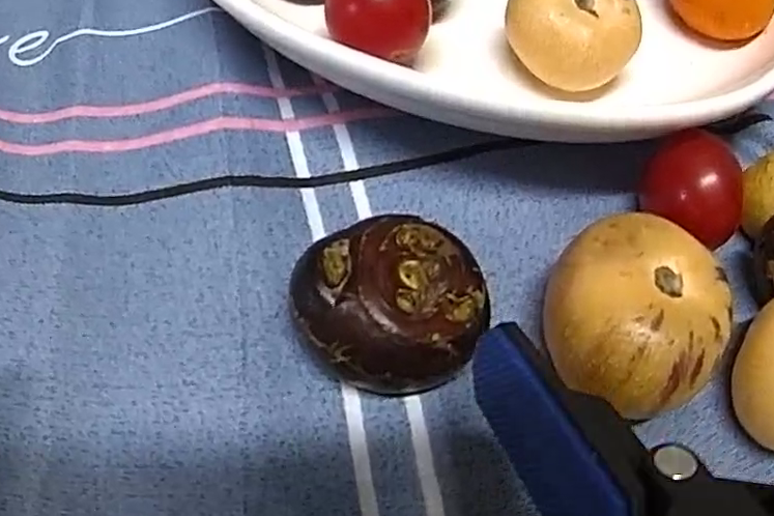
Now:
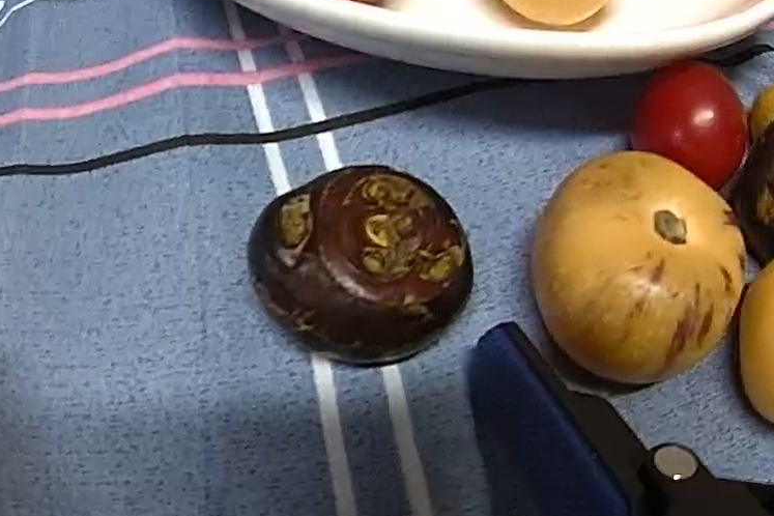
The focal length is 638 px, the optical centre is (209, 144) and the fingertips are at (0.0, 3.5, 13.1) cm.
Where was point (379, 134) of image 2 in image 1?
[406, 185]
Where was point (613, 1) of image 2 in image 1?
[625, 70]
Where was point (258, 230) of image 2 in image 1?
[301, 269]
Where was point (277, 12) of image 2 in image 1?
[315, 65]
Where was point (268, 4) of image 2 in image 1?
[308, 56]
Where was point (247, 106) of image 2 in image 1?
[285, 152]
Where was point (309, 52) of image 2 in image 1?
[343, 103]
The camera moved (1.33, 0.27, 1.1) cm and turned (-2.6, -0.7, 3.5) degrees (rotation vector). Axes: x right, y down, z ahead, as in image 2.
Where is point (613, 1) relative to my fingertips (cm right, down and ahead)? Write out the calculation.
Match in image 1: (625, 70)
Lens distortion: too large to triangulate
Estimated depth ≈ 15.7 cm
Right of the camera ≈ 11.9 cm
Down from the camera ≈ -4.2 cm
Offset = (right, down, depth) - fingertips = (11.9, -4.2, 15.7) - (0.0, 3.5, 13.1) = (11.9, -7.7, 2.6) cm
Between the fingers? no
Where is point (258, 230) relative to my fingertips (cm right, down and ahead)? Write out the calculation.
Match in image 1: (301, 269)
Lens distortion: small
With the camera's turn undone = (301, 269) rotated by (2.6, 0.7, -3.5) degrees = (315, 233)
Parallax in x = 315 - 258 = 57 px
Pixels from centre = 315 - 209 = 106 px
Depth = (focal length · move right - pixels from centre · move ahead) / parallax = (638 · 1.33 - 106 · 1.1) / 57 = (848.54 - 116.6) / 57 = 731.94 / 57 = 12.8 cm
Right of the camera = (x - centre x) · depth / focal length = (258 - 209) · 12.8 / 638 = 1.0 cm
Down from the camera = (y - centre y) · depth / focal length = (230 - 144) · 12.8 / 638 = 1.7 cm
Offset = (right, down, depth) - fingertips = (1.0, 1.7, 12.8) - (0.0, 3.5, 13.1) = (1.0, -1.8, -0.3) cm
Between the fingers? maybe
